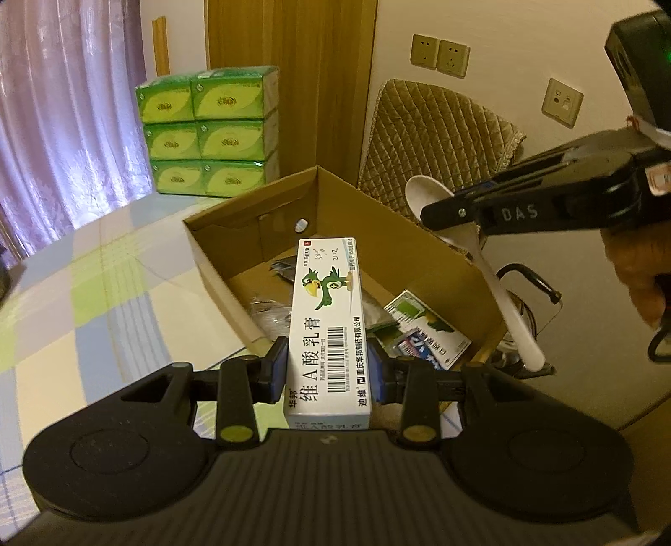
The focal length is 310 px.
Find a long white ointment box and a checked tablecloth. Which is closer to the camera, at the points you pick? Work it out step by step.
Long white ointment box: pixel (325, 332), depth ≈ 14.9 cm
Checked tablecloth: pixel (105, 294), depth ≈ 40.4 cm
Comparison: 14.9 < 40.4
Closer: long white ointment box
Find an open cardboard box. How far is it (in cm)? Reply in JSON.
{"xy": [420, 248], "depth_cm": 35.3}
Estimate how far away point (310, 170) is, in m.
0.42
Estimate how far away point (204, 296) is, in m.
0.42
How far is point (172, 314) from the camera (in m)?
0.39
